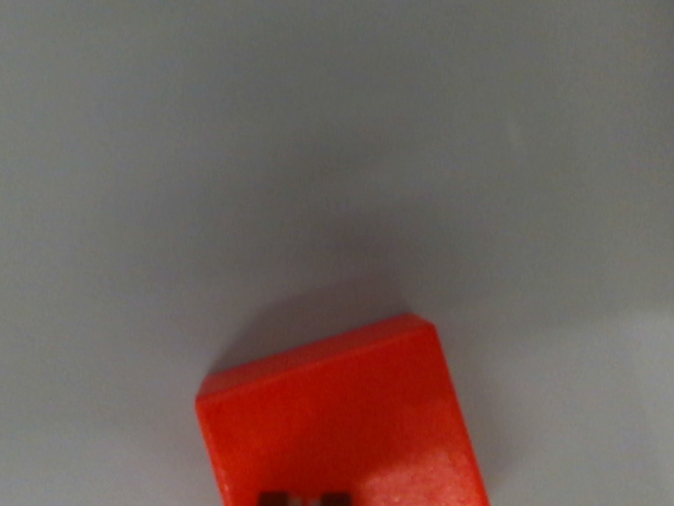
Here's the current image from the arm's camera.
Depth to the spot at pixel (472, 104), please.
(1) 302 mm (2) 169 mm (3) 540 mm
2
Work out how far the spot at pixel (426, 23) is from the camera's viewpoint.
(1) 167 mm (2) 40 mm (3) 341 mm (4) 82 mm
1
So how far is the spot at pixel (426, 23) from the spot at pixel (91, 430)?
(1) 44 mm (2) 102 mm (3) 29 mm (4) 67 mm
2
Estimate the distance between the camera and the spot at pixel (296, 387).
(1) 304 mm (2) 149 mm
2
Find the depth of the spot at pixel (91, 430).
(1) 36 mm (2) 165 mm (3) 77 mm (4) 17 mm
2
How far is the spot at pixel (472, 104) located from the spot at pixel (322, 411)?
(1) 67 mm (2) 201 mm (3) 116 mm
1
